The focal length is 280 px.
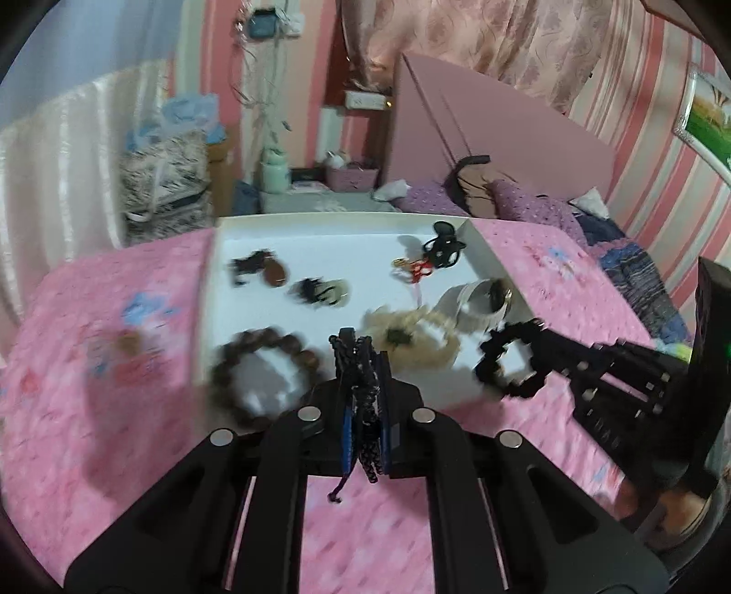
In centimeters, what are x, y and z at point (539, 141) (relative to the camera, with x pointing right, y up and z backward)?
(90.5, 77.9, -111.2)

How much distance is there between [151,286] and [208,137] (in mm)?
640

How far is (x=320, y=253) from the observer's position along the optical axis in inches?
12.63

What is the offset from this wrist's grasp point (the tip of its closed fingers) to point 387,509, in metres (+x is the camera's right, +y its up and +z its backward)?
(0.017, -0.125, -0.031)

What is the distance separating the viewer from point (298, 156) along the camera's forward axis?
3.214 feet

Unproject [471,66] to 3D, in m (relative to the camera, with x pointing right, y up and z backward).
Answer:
(0.447, 0.944, -0.842)

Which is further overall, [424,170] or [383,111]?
[424,170]

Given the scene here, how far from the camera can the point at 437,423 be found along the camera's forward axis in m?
0.073

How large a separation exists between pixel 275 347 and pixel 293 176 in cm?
94.7

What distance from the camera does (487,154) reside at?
1068 mm

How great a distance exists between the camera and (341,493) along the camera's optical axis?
0.545 ft

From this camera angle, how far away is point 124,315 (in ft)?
0.649

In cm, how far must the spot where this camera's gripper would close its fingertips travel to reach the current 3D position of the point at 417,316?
12.8

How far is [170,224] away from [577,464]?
2.827 feet

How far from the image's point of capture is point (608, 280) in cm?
43.6

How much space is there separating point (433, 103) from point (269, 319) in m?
1.006

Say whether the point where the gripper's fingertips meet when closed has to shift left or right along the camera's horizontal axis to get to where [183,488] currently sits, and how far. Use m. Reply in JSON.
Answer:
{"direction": "left", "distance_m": 0.045}

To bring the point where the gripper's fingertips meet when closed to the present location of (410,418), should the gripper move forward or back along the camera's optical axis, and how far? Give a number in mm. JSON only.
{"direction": "back", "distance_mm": 53}

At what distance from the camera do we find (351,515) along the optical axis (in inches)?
6.10

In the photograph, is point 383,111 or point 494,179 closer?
point 383,111

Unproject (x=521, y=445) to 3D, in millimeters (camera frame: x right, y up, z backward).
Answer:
(43, -42, -61)

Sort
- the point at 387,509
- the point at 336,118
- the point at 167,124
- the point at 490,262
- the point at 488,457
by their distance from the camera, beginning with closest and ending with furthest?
1. the point at 488,457
2. the point at 387,509
3. the point at 490,262
4. the point at 167,124
5. the point at 336,118

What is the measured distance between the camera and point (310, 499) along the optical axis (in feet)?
0.521

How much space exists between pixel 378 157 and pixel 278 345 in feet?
3.266

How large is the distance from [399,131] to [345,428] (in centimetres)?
102.9

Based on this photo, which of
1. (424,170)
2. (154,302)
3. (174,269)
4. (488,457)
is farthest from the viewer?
(424,170)
